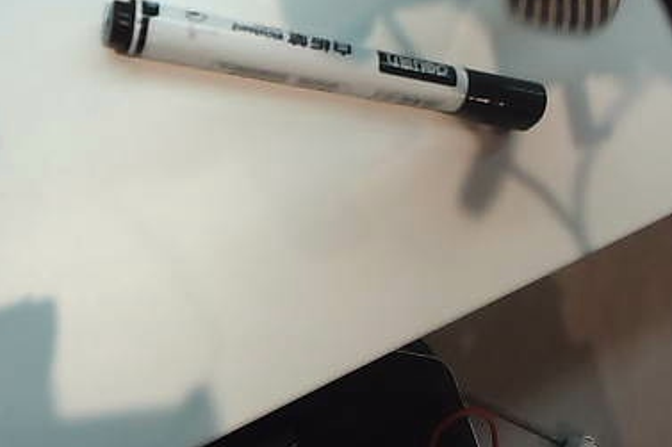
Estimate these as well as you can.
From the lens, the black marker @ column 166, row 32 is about 9 inches away.
